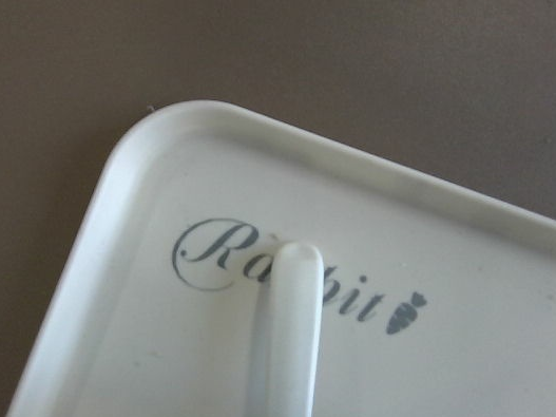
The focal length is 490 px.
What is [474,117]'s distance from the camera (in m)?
0.173

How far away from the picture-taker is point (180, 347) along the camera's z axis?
0.557ft

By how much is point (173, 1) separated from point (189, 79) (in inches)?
1.19

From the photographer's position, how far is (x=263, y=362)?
0.553ft

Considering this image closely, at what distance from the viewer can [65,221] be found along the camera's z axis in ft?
0.575

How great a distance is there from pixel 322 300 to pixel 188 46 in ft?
0.338

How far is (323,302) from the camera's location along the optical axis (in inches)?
6.66

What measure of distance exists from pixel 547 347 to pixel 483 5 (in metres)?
0.120

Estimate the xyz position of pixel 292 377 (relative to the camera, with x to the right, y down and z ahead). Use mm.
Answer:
(5, 58, 168)

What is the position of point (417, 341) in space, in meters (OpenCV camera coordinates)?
(0.047, 0.045, 0.167)

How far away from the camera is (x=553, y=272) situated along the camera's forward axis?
0.167 m

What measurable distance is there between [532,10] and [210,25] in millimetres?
115

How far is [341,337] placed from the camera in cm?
16.8

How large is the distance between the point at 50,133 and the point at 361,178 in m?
0.114

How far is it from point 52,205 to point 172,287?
0.054 m

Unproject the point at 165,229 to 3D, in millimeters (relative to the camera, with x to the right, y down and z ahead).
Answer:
(-40, 7, 172)

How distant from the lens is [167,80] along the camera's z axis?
17.7 cm

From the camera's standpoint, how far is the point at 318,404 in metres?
0.168
